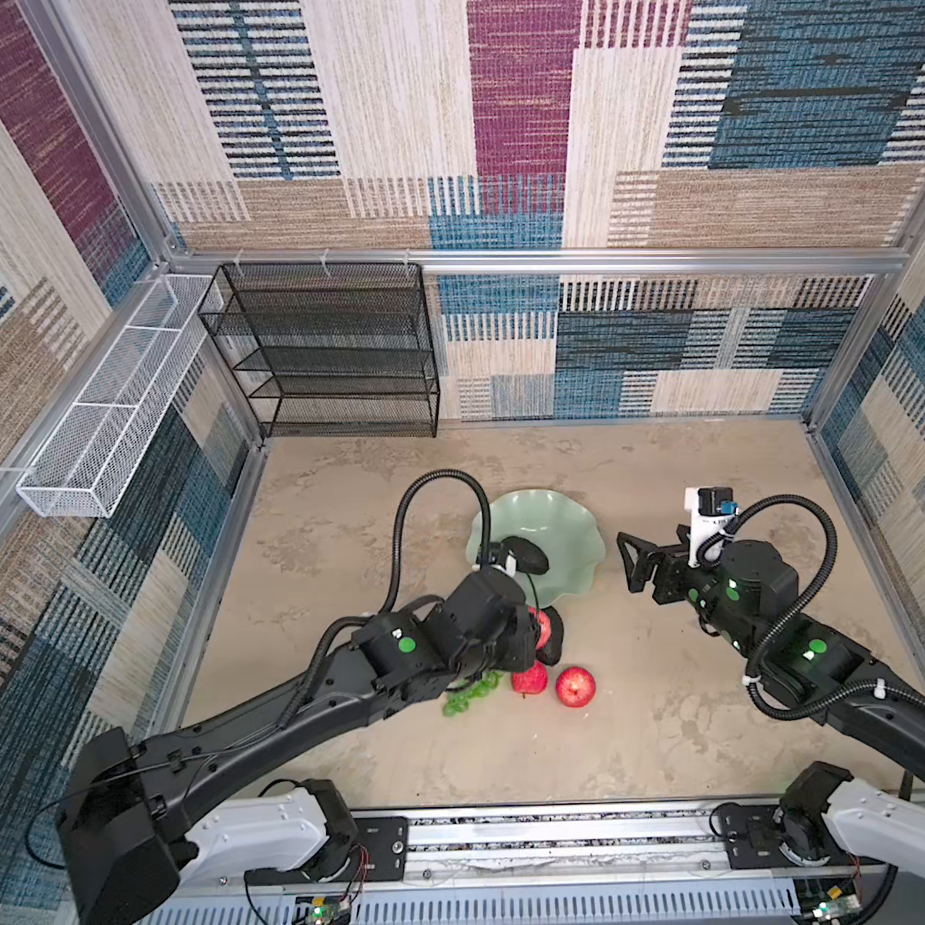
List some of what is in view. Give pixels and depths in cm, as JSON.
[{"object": "aluminium horizontal frame bar", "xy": [640, 257], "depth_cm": 96.8}, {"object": "black wire shelf rack", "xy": [319, 350], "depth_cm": 113.0}]
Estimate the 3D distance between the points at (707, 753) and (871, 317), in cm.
81.4
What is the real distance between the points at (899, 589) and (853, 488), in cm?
22.1
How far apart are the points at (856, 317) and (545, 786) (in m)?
0.969
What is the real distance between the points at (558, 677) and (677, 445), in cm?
56.1
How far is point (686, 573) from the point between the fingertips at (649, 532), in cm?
10.7
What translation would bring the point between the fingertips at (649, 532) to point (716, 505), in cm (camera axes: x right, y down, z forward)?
4.5, -4.1, -12.7
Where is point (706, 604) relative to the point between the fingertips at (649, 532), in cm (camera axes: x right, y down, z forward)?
3.4, 6.9, -12.7
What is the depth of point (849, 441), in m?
1.167
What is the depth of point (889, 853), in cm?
58.2
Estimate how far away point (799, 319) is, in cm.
109.5
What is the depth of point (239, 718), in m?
0.458
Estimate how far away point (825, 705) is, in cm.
53.8
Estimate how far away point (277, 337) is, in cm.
110.8
